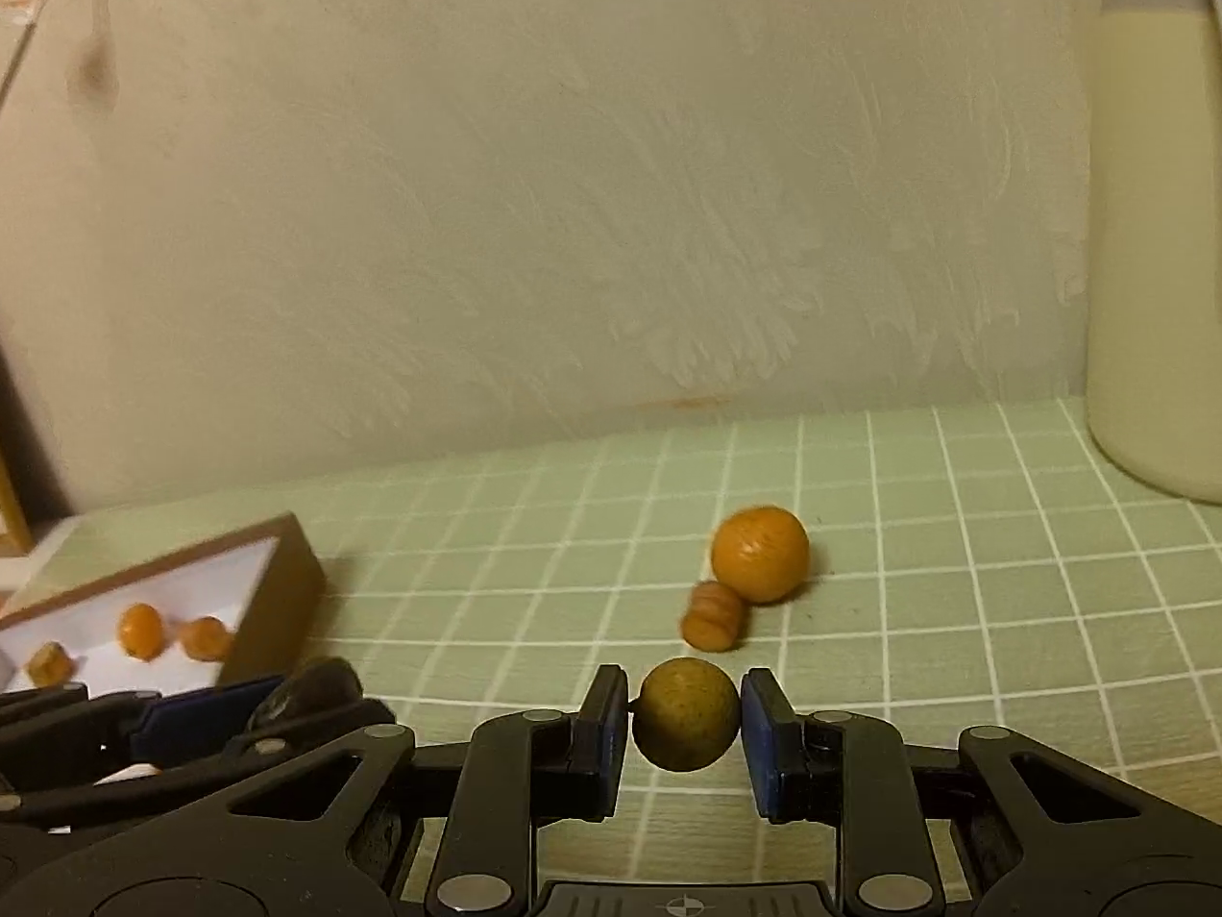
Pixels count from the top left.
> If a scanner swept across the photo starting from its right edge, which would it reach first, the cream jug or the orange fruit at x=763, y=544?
the cream jug
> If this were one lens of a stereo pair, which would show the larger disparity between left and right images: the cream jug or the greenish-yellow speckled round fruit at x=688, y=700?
the greenish-yellow speckled round fruit
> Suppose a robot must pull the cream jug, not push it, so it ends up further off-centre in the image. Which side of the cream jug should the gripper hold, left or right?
right
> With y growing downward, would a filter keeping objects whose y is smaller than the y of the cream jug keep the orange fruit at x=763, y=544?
no
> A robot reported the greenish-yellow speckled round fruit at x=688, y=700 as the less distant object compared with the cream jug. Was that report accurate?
yes
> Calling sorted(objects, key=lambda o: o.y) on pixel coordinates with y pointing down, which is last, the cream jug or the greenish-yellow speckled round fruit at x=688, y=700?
the greenish-yellow speckled round fruit
